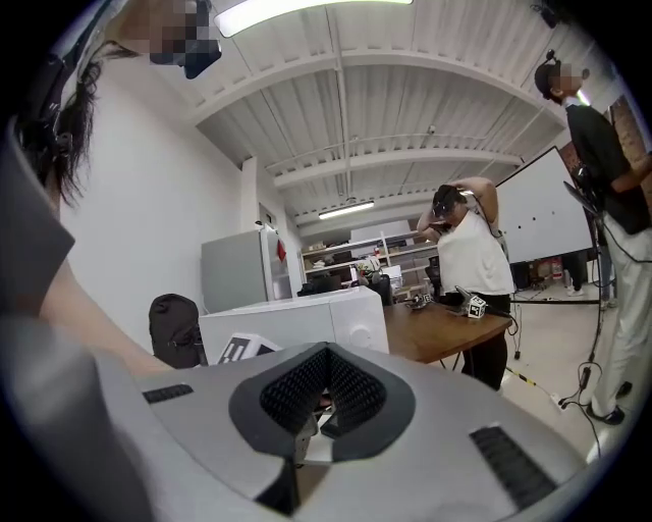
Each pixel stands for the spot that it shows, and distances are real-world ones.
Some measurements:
Q: How far would I have to move to get from the point at (411, 348) to the point at (204, 285) in a straight line?
A: About 1.30 meters
Q: How far would I have to move to get from the point at (196, 338) to the point at (221, 227) in a straight line?
A: About 1.19 meters
Q: How far would I have to move to get from the point at (392, 256) to the point at (424, 176) in a straight line?
A: About 2.01 meters
Q: Compute the depth of the point at (424, 176) in camera coordinates.
A: About 2.89 meters
